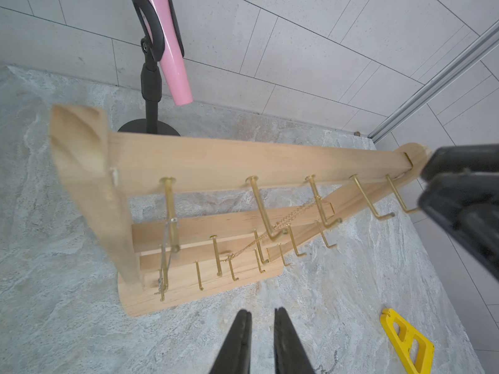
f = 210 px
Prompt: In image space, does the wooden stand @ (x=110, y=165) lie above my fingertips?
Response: yes

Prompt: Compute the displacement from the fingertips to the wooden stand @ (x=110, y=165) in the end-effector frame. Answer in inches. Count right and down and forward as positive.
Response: [-2.1, -2.5, 0.2]

